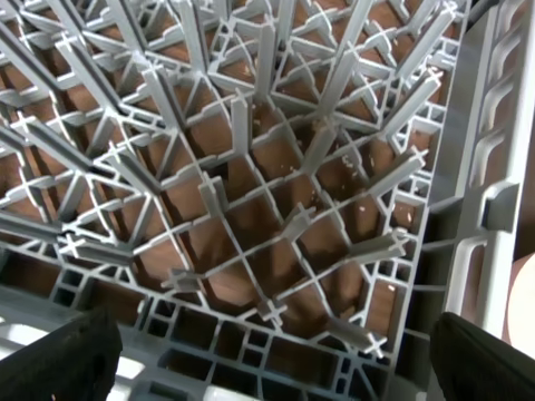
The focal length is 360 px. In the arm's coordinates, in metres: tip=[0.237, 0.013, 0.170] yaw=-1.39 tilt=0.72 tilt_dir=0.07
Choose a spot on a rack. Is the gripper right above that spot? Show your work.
Rack: at (489, 167)
Where the gripper would land: (250, 307)
Offset right in the image ≈ 0.145 m
Offset up in the image ≈ 0.086 m
Image right, in the arm's axes = (cos(yaw), sin(yaw)) = (cos(-1.39), sin(-1.39)) = (0.180, -0.984)
Image up, in the arm's axes = (-sin(yaw), cos(yaw)) = (0.984, 0.180)
Move = offset right × image right + offset up × image up = 0.145 × (0.180, -0.984) + 0.086 × (0.984, 0.180) = (0.111, -0.127) m
Goal = tip + move = (0.237, 0.013) + (0.111, -0.127) = (0.348, -0.114) m
Length of the move = √(0.111² + (-0.127)²) = 0.169 m
Lined up (within 0.02 m)? 0.169 ≥ 0.02, so no
